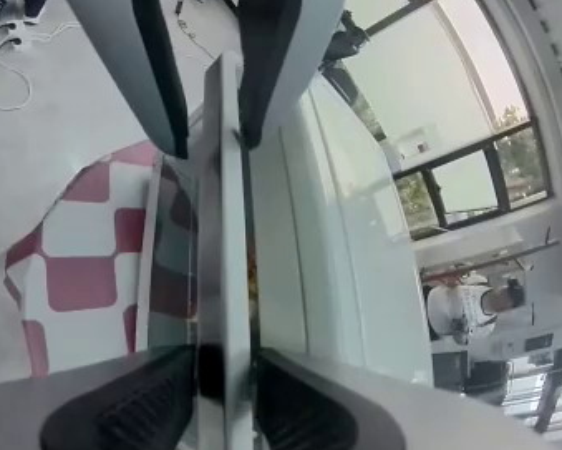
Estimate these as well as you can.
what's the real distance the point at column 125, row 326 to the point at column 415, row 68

About 11.2 feet.

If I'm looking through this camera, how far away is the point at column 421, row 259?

About 10.4 feet.

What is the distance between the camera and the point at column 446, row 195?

About 10.0 feet.

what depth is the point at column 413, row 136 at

About 8.4 feet.

